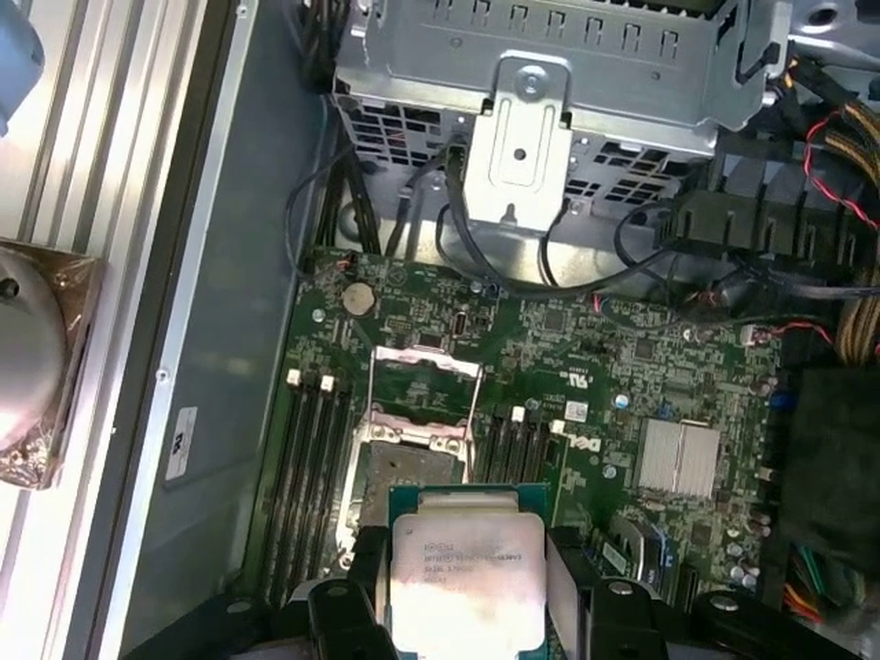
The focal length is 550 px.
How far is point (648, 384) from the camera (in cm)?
33.7
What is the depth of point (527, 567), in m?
0.15
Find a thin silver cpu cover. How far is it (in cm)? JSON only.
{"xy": [469, 571], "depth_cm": 15.0}
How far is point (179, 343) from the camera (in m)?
0.19
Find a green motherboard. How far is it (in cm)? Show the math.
Location: (579, 402)
Edges: (271, 420), (750, 504)
Apparent size = sqrt((750 - 271)^2 + (504 - 420)^2) = 486 px
Physical size ≈ 29.9 cm
Distance = focal length * physical size / apparent size = 550 * 29.9 / 486 = 33.8 cm
